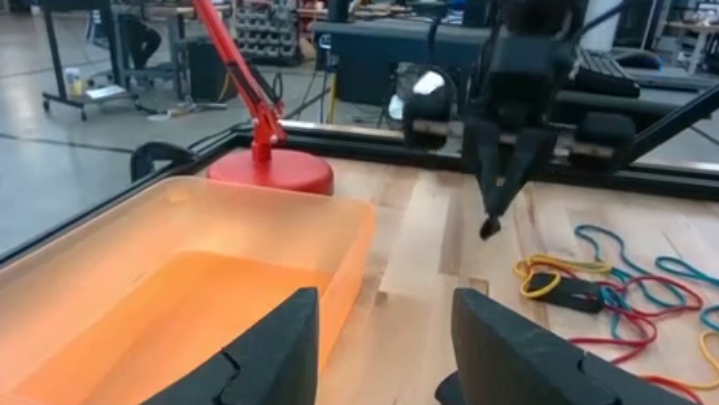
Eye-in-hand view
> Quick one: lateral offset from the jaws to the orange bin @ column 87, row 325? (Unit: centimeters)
18.7 centimeters left
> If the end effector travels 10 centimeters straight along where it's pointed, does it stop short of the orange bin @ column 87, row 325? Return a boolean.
True
